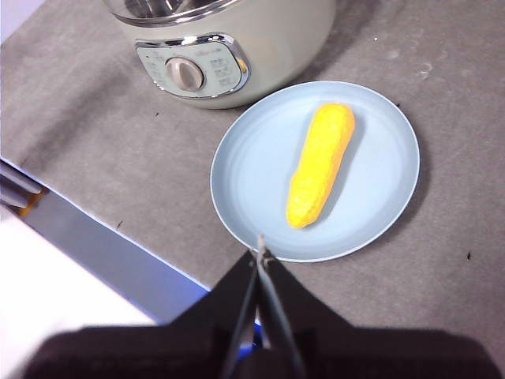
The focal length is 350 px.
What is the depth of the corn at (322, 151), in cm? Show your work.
Real span: about 12.7 cm
Opposite edges: (294, 227), (340, 104)
Span in pixels = sqrt((340 - 294)^2 + (227 - 104)^2) = 131 px
Distance = focal length * real span / span in pixels = 350 * 12.7 / 131 = 33.9 cm
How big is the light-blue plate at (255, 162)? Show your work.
Real span: about 19.7 cm
Opposite edges: (220, 218), (409, 124)
Span in pixels = sqrt((409 - 220)^2 + (218 - 124)^2) = 211 px
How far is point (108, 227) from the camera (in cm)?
40.8
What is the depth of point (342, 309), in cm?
29.4
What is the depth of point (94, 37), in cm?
61.6
